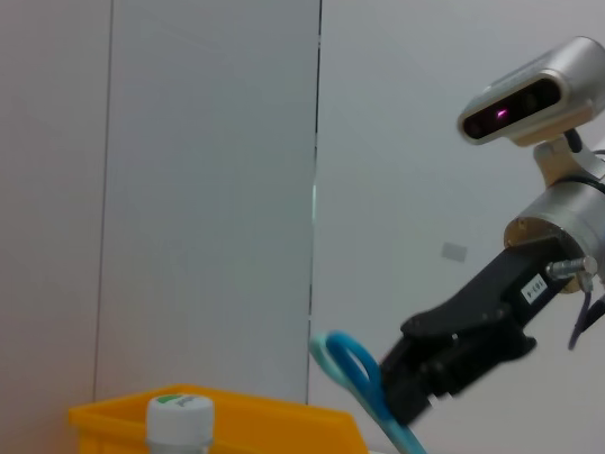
From where the camera stands, is the spot at (x=195, y=277) or the spot at (x=107, y=420) closer?
Answer: The spot at (x=107, y=420), it seems.
Range to the spot at (x=594, y=384)? (in centimetres)
Answer: 80.2cm.
From this vantage point, how far off is the spot at (x=5, y=334)? (in centimetres)
Answer: Roughly 51.7cm.
